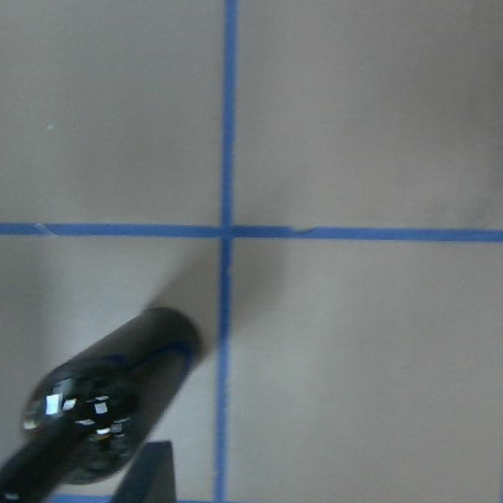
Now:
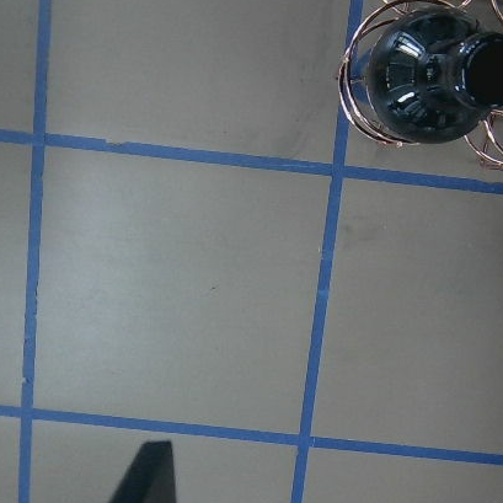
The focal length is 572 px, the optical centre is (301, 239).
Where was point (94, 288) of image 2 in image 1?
[285, 376]
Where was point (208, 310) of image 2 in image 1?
[403, 390]
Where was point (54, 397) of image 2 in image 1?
[247, 490]
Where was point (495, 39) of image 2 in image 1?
out of view
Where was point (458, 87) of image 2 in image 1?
out of view
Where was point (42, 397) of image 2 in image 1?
[235, 491]
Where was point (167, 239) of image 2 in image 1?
[358, 321]
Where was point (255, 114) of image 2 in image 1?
[442, 189]
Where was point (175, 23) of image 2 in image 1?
[356, 106]
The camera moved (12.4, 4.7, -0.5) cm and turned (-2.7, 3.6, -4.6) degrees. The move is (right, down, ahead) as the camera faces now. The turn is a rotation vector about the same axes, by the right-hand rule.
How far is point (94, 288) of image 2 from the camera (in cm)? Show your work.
Match in image 1: (285, 376)
Lens distortion: small
Without the rotation = (285, 376) rotated by (2.7, -3.6, 4.6) degrees = (239, 345)
Disparity in x = 239 − 94 = 145 px
Pixels from centre = 239 − 301 = -62 px
Depth = (focal length × move right − pixels from centre × move ahead) / disparity = (572 × 12.4 − (-62) × (-0.5)) / 145 = (7092.8 − 31) / 145 = 7061.8 / 145 = 48.7 cm
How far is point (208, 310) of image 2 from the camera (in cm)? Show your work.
Match in image 1: (403, 390)
Lens distortion: small
Without the rotation = (403, 390) rotated by (2.7, -3.6, 4.6) degrees = (354, 366)
Disparity in x = 354 − 208 = 146 px
Pixels from centre = 354 − 301 = 53 px
Depth = (focal length × move right − pixels from centre × move ahead) / disparity = (572 × 12.4 − 53 × (-0.5)) / 146 = (7092.8 − (-26.5)) / 146 = 7119.3 / 146 = 48.8 cm
